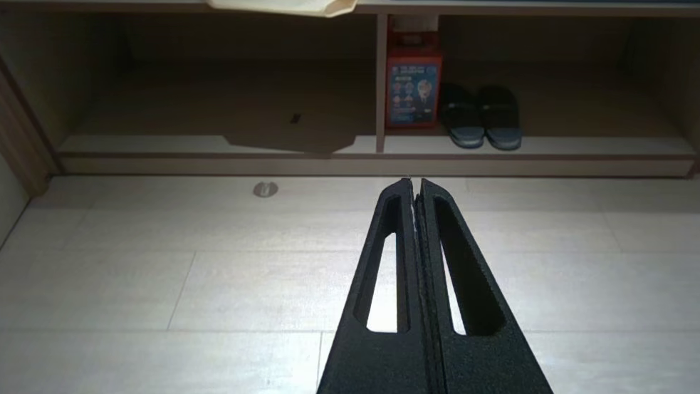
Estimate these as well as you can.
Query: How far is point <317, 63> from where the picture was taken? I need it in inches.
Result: 57.6 in.
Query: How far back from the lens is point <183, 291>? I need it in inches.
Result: 36.1 in.
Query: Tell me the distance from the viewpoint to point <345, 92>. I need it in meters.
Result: 1.335 m.
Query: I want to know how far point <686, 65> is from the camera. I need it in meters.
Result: 1.140 m.
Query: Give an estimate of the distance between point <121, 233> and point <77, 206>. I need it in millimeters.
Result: 157 mm.
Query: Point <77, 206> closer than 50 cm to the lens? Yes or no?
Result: No.
